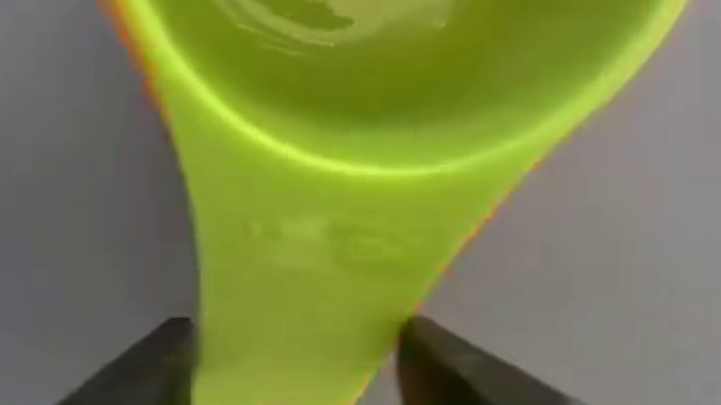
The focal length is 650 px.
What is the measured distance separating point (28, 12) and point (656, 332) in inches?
6.45

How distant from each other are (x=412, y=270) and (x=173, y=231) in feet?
0.221

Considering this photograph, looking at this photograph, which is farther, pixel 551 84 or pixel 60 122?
pixel 60 122

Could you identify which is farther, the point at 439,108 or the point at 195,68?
the point at 439,108

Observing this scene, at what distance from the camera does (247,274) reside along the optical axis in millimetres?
89

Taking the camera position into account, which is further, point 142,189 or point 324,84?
point 142,189

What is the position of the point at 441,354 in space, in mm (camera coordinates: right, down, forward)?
(11, 21, 92)

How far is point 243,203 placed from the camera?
80 millimetres

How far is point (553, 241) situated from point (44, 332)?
0.392 ft

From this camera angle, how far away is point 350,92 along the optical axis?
0.104m

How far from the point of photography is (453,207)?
86 millimetres

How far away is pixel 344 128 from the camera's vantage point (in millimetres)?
93

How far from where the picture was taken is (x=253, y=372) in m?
0.105

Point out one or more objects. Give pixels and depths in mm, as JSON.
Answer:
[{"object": "green cup", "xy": [384, 8], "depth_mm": 106}]

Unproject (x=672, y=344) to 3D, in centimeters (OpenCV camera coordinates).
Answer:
(7.5, 3.5, 17.2)

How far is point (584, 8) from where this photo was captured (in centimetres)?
9.1

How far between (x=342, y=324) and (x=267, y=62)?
1.65 inches

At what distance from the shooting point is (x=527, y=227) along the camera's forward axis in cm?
16.1
